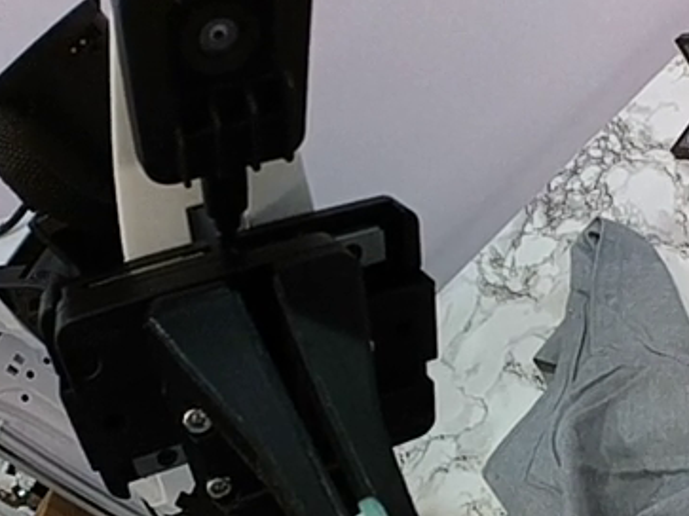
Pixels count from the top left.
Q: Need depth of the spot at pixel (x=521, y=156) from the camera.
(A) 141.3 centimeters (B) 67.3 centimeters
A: (B)
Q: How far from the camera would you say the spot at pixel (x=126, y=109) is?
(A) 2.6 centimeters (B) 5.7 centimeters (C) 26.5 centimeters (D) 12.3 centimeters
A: (D)
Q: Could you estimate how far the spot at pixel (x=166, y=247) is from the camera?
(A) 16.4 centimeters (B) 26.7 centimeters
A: (A)
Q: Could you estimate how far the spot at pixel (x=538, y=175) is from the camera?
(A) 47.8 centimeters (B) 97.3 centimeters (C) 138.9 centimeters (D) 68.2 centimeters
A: (D)
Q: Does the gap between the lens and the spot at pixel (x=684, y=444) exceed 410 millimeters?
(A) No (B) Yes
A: (A)
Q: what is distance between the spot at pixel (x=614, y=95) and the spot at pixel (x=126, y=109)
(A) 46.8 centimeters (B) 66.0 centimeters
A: (B)
